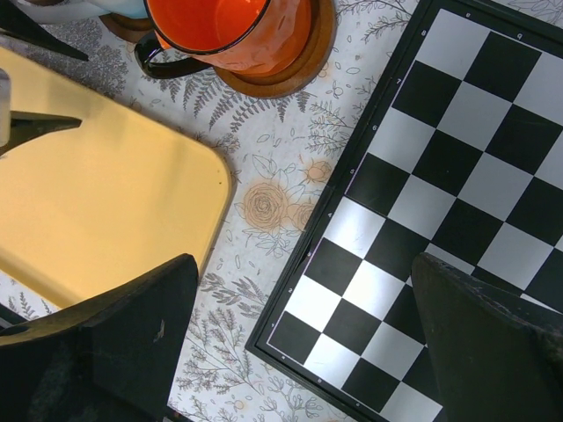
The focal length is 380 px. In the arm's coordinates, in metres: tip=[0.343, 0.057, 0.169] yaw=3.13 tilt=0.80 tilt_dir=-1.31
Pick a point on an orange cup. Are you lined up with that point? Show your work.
Orange cup: at (236, 48)
Where the gripper would land if lowered straight down: (357, 218)
Offset right in the picture ≈ -0.060 m
Offset up in the picture ≈ 0.106 m
Picture right, in the arm's axes = (cos(yaw), sin(yaw)) = (cos(3.13), sin(3.13)) = (-1.000, 0.012)
Picture up, in the arm's axes = (-sin(yaw), cos(yaw)) = (-0.012, -1.000)
Move = offset right × picture right + offset up × picture up = -0.060 × (-1.000, 0.012) + 0.106 × (-0.012, -1.000) = (0.059, -0.107) m
Goal = tip + move = (0.343, 0.057) + (0.059, -0.107) = (0.402, -0.050) m
Distance to move = √(0.059² + (-0.107)²) = 0.122 m
Lined up (within 0.02 m)? 0.122 ≥ 0.02, so no
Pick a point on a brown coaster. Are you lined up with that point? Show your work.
Brown coaster: at (285, 83)
Where the gripper would land if lowered straight down: (357, 218)
Offset right in the picture ≈ -0.058 m
Offset up in the picture ≈ 0.105 m
Picture right, in the arm's axes = (cos(yaw), sin(yaw)) = (cos(3.13), sin(3.13)) = (-1.000, 0.012)
Picture up, in the arm's axes = (-sin(yaw), cos(yaw)) = (-0.012, -1.000)
Move = offset right × picture right + offset up × picture up = -0.058 × (-1.000, 0.012) + 0.105 × (-0.012, -1.000) = (0.057, -0.106) m
Goal = tip + move = (0.343, 0.057) + (0.057, -0.106) = (0.400, -0.049) m
Distance to move = √(0.057² + (-0.106)²) = 0.120 m
Lined up (within 0.02 m)? 0.120 ≥ 0.02, so no
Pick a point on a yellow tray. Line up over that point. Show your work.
Yellow tray: at (101, 200)
Where the gripper would land if lowered straight down: (357, 218)
Offset right in the picture ≈ -0.255 m
Offset up in the picture ≈ 0.010 m
Picture right, in the arm's axes = (cos(yaw), sin(yaw)) = (cos(3.13), sin(3.13)) = (-1.000, 0.012)
Picture up, in the arm's axes = (-sin(yaw), cos(yaw)) = (-0.012, -1.000)
Move = offset right × picture right + offset up × picture up = -0.255 × (-1.000, 0.012) + 0.010 × (-0.012, -1.000) = (0.255, -0.013) m
Goal = tip + move = (0.343, 0.057) + (0.255, -0.013) = (0.598, 0.044) m
Distance to move = √(0.255² + (-0.013)²) = 0.255 m
Lined up to begin with (within 0.02 m)? 0.255 ≥ 0.02, so no
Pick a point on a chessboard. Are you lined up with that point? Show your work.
Chessboard: at (506, 171)
Where the gripper would land if lowered straight down: (357, 218)
Offset right in the picture ≈ 0.101 m
Offset up in the picture ≈ 0.034 m
Picture right, in the arm's axes = (cos(yaw), sin(yaw)) = (cos(3.13), sin(3.13)) = (-1.000, 0.012)
Picture up, in the arm's axes = (-sin(yaw), cos(yaw)) = (-0.012, -1.000)
Move = offset right × picture right + offset up × picture up = 0.101 × (-1.000, 0.012) + 0.034 × (-0.012, -1.000) = (-0.101, -0.033) m
Goal = tip + move = (0.343, 0.057) + (-0.101, -0.033) = (0.242, 0.024) m
Distance to move = √((-0.101)² + (-0.033)²) = 0.106 m
Lined up (within 0.02 m)? 0.106 ≥ 0.02, so no
